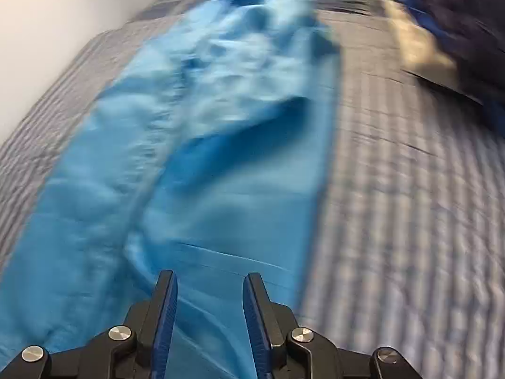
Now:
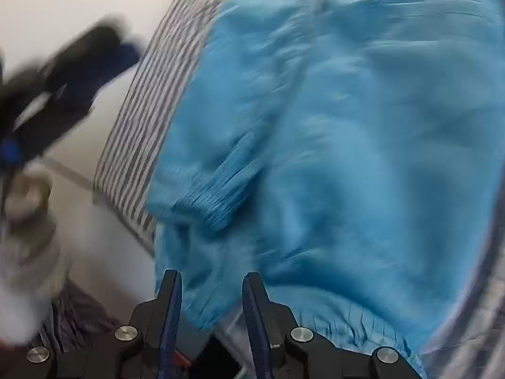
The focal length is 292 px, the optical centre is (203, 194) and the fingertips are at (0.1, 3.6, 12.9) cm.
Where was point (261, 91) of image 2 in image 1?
[72, 289]
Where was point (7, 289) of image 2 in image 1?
out of view
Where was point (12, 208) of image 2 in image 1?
out of view
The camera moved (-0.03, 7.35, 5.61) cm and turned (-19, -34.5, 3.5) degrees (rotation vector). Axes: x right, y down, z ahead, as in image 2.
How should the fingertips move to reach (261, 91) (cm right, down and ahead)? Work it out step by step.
In image 1: (72, 289)
Lens distortion: too large to triangulate
Estimated depth ≈ 19.7 cm
Right of the camera ≈ 4.1 cm
Down from the camera ≈ -7.3 cm
From the fingertips = (right, down, depth) - fingertips = (4.1, -7.3, 19.7) - (0.1, 3.6, 12.9) = (4.0, -10.9, 6.8) cm
Between the fingers? no
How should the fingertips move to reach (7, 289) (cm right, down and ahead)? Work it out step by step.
In image 1: out of view, so can't triangulate
Estimated depth ≈ 17.3 cm
Right of the camera ≈ -14.6 cm
Down from the camera ≈ 7.1 cm
From the fingertips = (right, down, depth) - fingertips = (-14.6, 7.1, 17.3) - (0.1, 3.6, 12.9) = (-14.7, 3.5, 4.4) cm
Between the fingers? no
